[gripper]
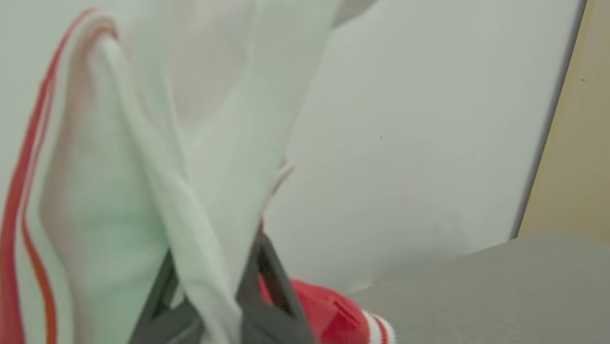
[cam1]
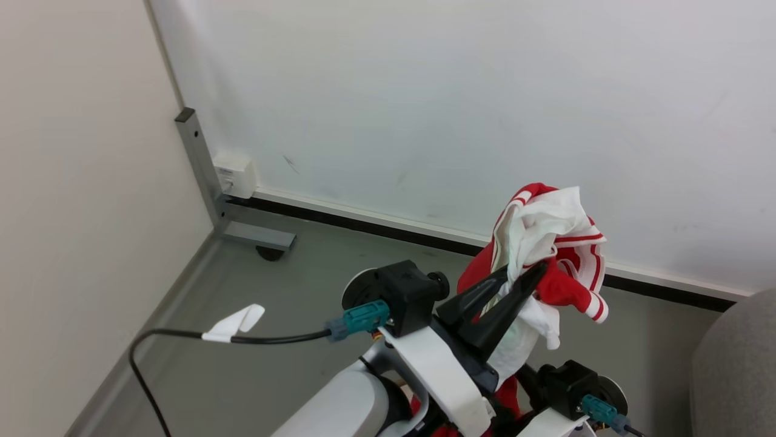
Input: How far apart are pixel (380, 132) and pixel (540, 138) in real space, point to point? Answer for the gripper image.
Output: Roughly 802 mm in a straight line.
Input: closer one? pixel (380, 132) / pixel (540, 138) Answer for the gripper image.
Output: Pixel (380, 132) is nearer.
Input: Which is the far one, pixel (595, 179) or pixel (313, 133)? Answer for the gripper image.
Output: That's pixel (595, 179).
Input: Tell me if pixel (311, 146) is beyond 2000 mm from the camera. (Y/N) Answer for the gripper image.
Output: N.
